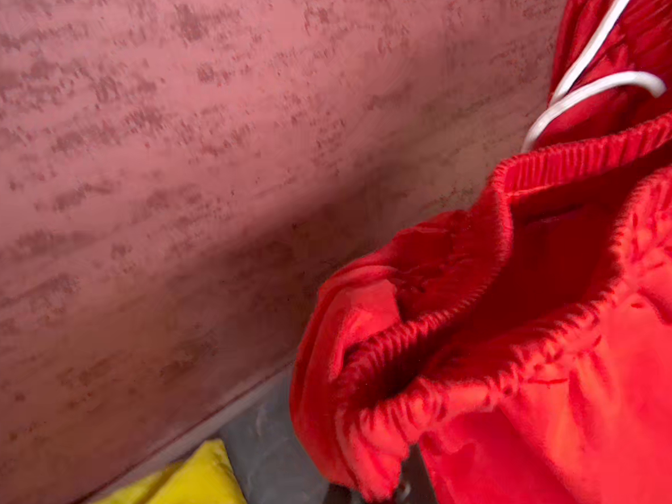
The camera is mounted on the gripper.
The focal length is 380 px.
Input: If I'm looking through this camera, how far away is the point at (240,244)? No need to be exact.
Output: 437 millimetres
Input: Okay, the point at (419,17) versus the white drawstring at (602,85): which one's closer to the camera?
Output: the white drawstring at (602,85)
Input: How far are the white drawstring at (602,85) and the point at (419,17) from each other? No need to be exact.
Output: 289 millimetres
